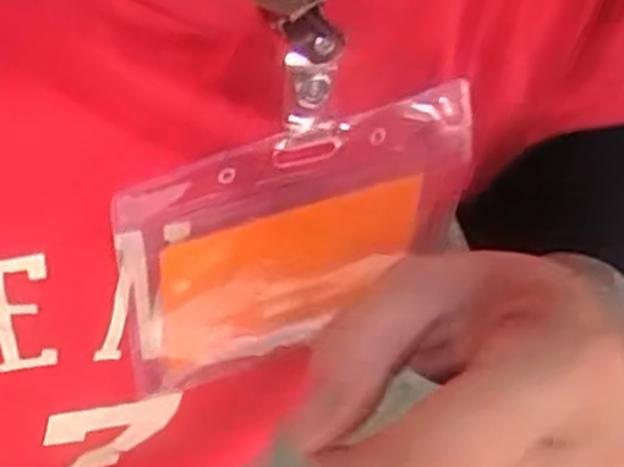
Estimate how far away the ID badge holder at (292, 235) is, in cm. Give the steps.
Opposite edges: (121, 271), (473, 152)
Actual size ≈ 10.2 cm
Apparent size = √((473 − 121)² + (271 − 152)²) = 372 px
Focal length ≈ 910 px
Depth = focal length × actual size ÷ apparent size = 910 × 10.2 ÷ 372 = 25.0 cm
